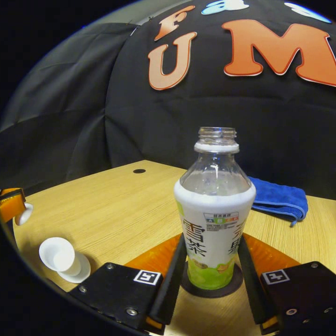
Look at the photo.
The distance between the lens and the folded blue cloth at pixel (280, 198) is 266mm.
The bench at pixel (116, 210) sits 360mm from the camera.
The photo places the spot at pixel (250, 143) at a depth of 380mm.
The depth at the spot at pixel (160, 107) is 589mm.
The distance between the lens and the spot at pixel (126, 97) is 758mm.
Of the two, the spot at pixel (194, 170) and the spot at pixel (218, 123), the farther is the spot at pixel (218, 123).
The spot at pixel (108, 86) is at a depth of 841mm.
